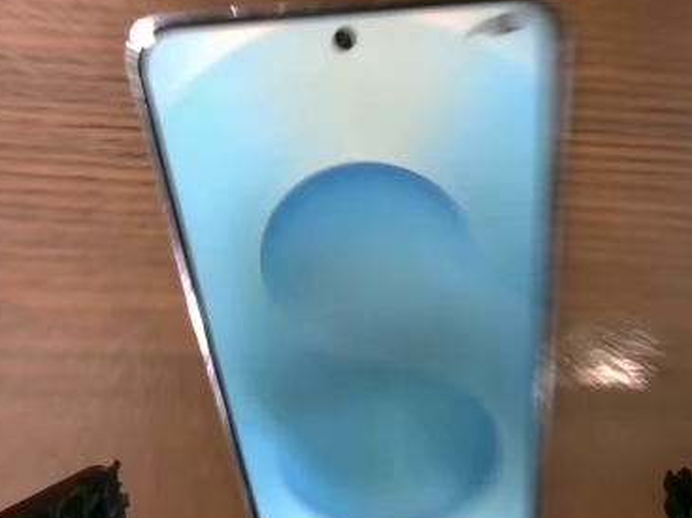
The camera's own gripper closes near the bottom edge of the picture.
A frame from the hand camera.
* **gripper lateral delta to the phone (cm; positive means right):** -1
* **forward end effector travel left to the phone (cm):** 3
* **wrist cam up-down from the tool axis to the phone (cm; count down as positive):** -5
